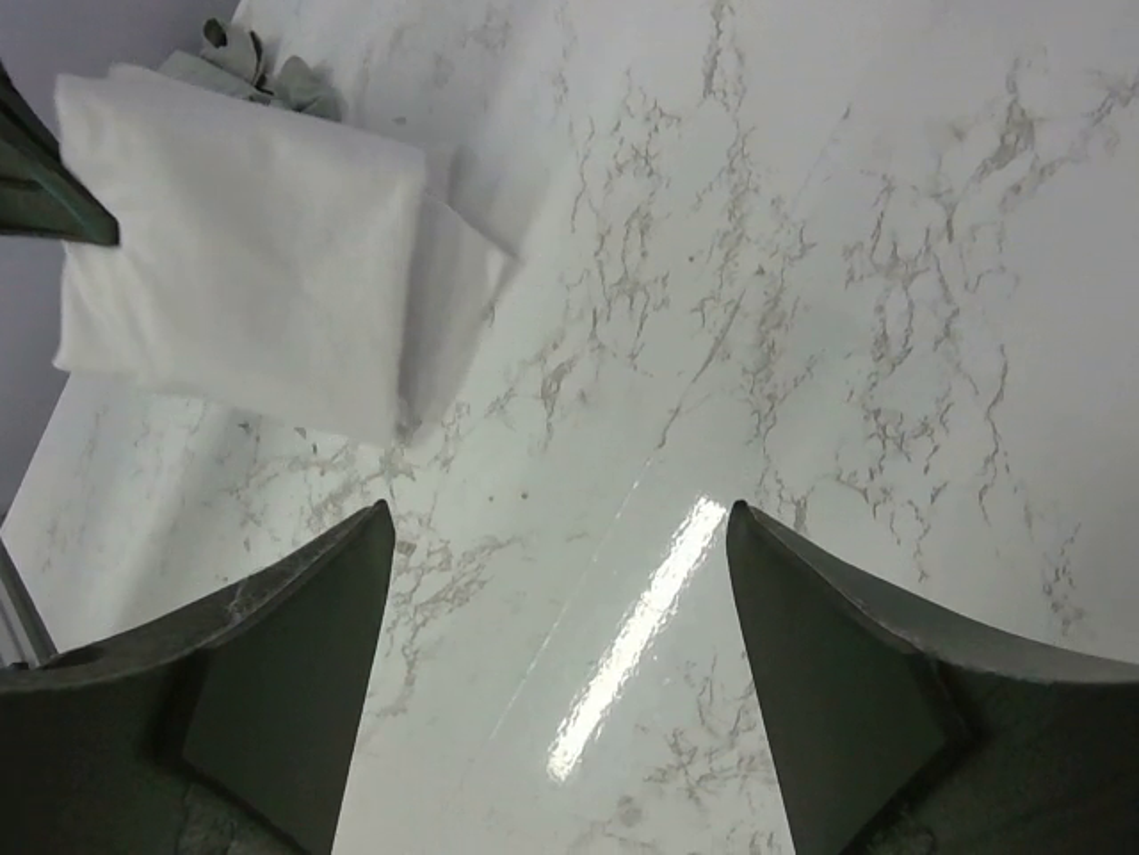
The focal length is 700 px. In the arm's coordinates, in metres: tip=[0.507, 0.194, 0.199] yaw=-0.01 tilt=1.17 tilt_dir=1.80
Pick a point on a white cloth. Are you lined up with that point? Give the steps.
White cloth: pixel (251, 293)
Going straight down, the gripper lands at: (767, 562)
Gap right in the image ~ -0.226 m
Gap up in the image ~ 0.138 m
Image right, in the arm's axes = (cos(yaw), sin(yaw)) = (cos(-0.01), sin(-0.01)) = (1.000, -0.010)
Image up, in the arm's axes = (-sin(yaw), cos(yaw)) = (0.010, 1.000)
Move = gap right * image right + gap up * image up = -0.226 * (1.000, -0.010) + 0.138 * (0.010, 1.000) = (-0.225, 0.140) m
Target = tip + move = (0.507, 0.194) + (-0.225, 0.140) = (0.282, 0.334) m
Length of the move = sqrt((-0.225)**2 + 0.140**2) = 0.265 m
Lined up (within 0.02 m)? 0.265 >= 0.02, so no
